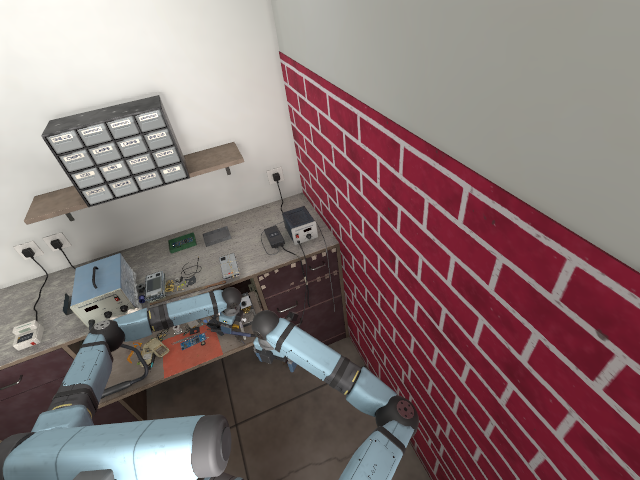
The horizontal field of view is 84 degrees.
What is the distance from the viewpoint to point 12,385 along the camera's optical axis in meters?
1.374

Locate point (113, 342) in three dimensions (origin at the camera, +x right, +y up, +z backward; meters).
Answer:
(-0.637, -0.316, -1.091)

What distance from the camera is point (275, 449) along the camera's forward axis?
1725 millimetres

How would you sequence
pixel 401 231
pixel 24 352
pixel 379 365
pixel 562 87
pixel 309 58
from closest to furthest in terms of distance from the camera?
1. pixel 562 87
2. pixel 401 231
3. pixel 309 58
4. pixel 24 352
5. pixel 379 365

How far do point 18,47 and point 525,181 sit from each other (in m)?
1.631

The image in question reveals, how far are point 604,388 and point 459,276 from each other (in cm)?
32.8

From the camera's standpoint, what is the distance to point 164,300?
4.931 ft

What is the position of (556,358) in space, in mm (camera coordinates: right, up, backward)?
(413, -207, -618)

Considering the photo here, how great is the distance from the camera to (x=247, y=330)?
1470 mm

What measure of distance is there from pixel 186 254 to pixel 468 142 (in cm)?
143.9

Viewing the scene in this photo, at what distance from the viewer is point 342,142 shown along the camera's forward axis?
1212 mm

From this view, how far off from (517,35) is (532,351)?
541 millimetres

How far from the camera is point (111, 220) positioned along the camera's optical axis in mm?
1701

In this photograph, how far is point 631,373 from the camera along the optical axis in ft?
1.622

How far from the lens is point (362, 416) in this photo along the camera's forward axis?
5.890 ft

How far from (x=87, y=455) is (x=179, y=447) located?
5.57 inches

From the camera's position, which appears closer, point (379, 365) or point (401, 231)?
point (401, 231)

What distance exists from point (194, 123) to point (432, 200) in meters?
1.212

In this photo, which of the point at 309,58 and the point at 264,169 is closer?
the point at 309,58

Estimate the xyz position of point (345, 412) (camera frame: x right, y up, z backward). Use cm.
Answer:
(13.1, -88.7, -182.0)

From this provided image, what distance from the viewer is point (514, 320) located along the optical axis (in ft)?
2.257

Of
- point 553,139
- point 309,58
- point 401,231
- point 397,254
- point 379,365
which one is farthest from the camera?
point 379,365

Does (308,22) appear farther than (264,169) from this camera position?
No
